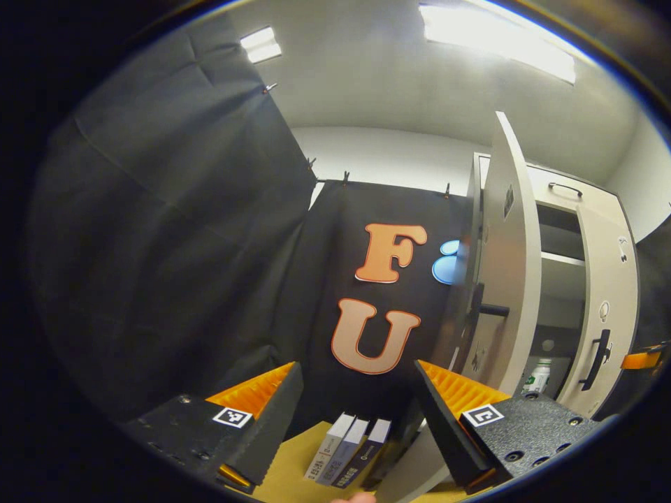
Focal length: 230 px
depth at the spot at (189, 332):
0.473m
3D distance between the spot at (398, 103) and the spot at (451, 108):
0.461m
nearest pick (the spot at (398, 103), the spot at (522, 211)):
the spot at (522, 211)
sensor-to-spot at (309, 108) distance:
1.838m
extra depth of the spot at (451, 108) over the spot at (172, 217):
0.886m
